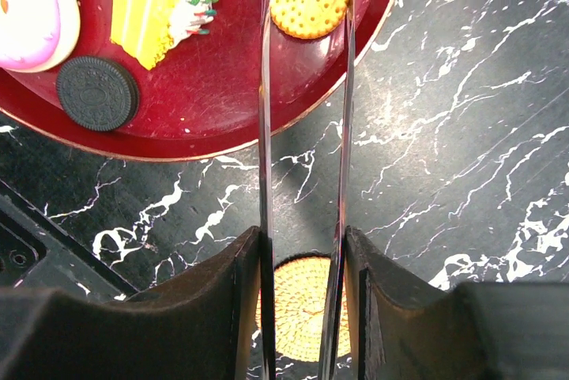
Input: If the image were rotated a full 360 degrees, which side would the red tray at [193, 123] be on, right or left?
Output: left
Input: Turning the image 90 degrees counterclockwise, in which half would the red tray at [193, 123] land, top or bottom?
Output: bottom
